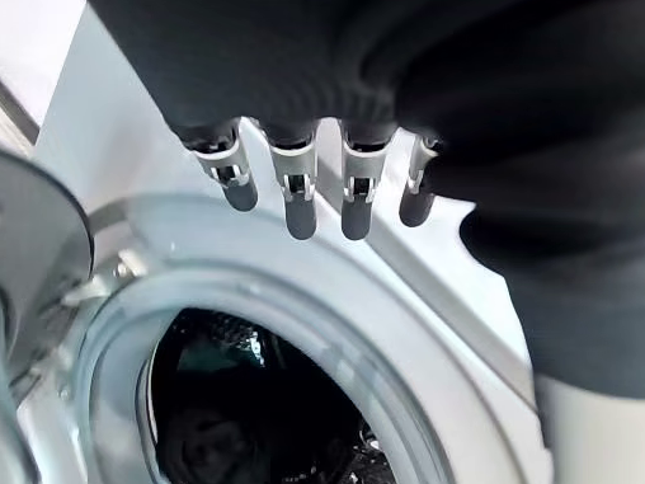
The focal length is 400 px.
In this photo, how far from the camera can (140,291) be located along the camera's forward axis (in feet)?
1.052

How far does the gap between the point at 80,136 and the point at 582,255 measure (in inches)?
13.22

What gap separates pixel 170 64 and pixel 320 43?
3.2 cm

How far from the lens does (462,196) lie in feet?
0.234

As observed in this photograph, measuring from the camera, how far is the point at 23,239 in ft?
0.812

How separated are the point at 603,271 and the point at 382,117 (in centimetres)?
5.1

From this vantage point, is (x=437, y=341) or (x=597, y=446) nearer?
(x=597, y=446)

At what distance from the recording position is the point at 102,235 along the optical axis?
32.2 cm

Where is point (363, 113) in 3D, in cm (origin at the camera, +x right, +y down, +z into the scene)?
(0.9, -2.6, 8.4)

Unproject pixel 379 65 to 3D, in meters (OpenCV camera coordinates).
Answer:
(0.009, -0.029, 0.067)

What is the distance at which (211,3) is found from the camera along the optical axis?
0.065m

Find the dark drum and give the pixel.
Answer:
[262,454]

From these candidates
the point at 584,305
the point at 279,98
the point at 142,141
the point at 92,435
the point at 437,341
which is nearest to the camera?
the point at 584,305

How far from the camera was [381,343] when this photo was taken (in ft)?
0.781

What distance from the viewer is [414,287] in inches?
8.77

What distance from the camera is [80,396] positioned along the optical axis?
0.386 meters

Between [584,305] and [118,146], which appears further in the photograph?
[118,146]

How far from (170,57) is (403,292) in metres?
0.177
